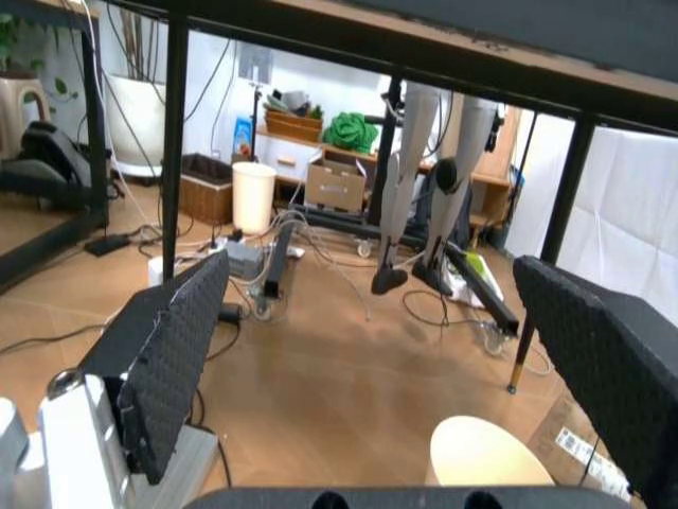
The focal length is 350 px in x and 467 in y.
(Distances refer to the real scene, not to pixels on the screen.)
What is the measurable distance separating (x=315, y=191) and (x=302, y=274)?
0.602 m

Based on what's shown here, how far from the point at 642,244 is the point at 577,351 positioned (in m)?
1.846

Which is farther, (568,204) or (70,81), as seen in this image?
(70,81)

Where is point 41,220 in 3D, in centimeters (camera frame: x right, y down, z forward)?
(-141.3, -14.0, 162.0)

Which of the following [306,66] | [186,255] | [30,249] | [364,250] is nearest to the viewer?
[30,249]

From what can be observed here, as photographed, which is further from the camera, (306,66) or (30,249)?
(306,66)

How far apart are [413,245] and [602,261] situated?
927 mm

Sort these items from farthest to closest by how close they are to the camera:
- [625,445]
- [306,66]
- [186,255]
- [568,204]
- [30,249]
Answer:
[306,66]
[186,255]
[30,249]
[568,204]
[625,445]

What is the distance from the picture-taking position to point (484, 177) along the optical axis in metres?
2.391

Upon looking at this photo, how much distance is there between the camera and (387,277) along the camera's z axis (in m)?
1.247

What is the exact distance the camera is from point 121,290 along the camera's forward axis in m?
1.296

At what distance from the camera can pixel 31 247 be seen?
125.7 centimetres

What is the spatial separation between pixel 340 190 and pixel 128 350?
2.104 m

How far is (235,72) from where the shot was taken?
2.463 metres

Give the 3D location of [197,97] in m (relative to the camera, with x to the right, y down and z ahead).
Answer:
(-1.019, -0.883, 2.488)

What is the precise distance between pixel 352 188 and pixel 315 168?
0.248 metres

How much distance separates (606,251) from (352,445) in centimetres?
147.9

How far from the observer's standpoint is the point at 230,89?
8.161ft

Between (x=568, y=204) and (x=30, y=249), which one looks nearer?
(x=568, y=204)

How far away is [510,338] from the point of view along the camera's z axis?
1444 millimetres

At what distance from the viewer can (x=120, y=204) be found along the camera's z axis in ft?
6.395

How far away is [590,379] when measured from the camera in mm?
87

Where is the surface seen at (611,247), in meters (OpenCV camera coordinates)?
(1.287, -0.040, 1.600)
